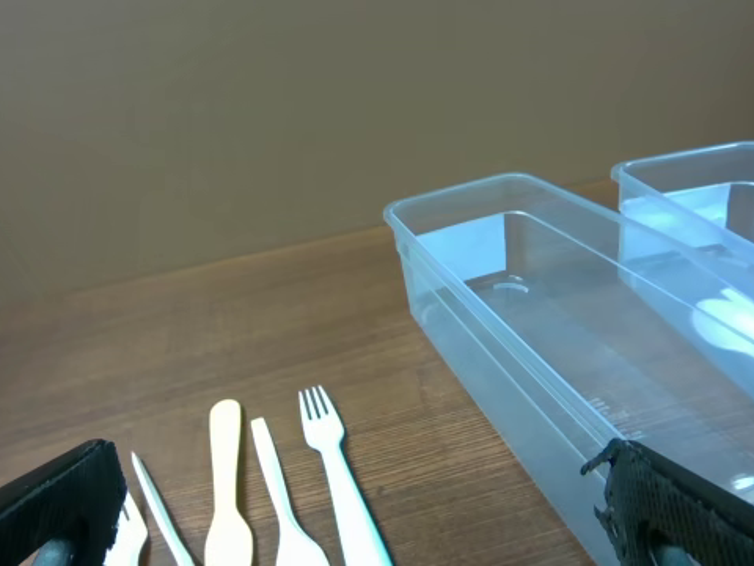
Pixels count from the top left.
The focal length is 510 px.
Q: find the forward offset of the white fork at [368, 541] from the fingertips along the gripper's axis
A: 4.4 in
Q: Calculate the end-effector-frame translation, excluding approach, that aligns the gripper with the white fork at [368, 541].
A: 0.1 in right; 6.7 in down
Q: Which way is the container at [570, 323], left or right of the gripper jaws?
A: Right
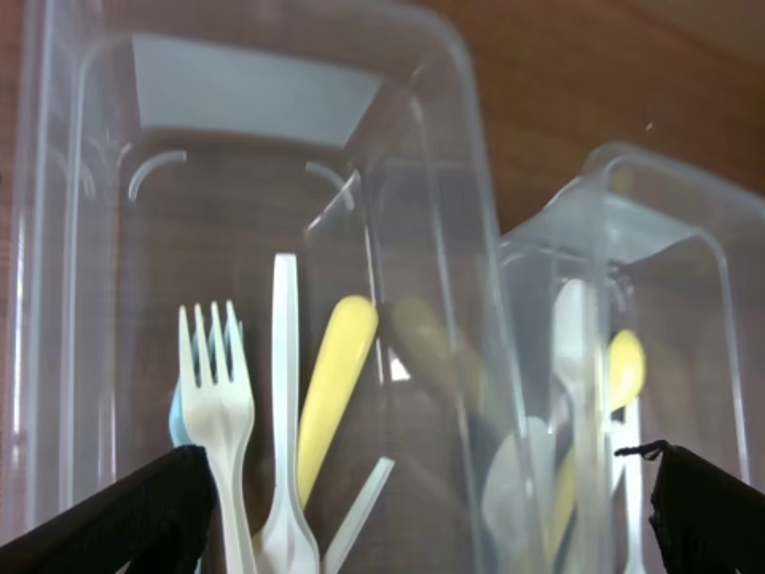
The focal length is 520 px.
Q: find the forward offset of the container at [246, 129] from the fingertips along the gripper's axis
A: 6.9 in
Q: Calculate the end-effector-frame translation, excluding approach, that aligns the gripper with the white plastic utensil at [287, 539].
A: 2.4 in left; 4.6 in down
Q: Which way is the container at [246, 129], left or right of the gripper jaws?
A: Left
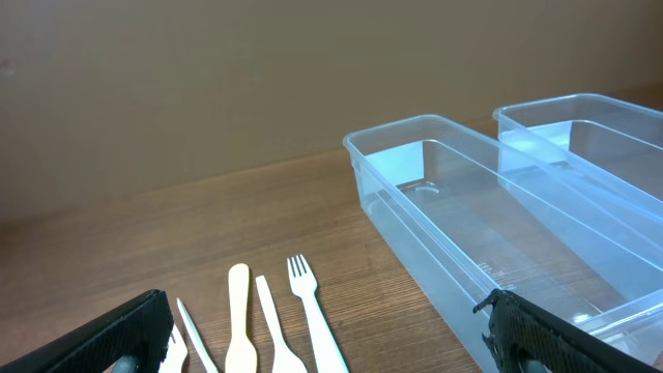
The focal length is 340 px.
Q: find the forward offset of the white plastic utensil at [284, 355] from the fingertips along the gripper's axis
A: 4.7 in
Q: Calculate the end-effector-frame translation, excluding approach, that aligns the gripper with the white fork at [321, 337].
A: 0.3 in left; 6.7 in down
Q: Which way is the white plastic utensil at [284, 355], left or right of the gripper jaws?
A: Left
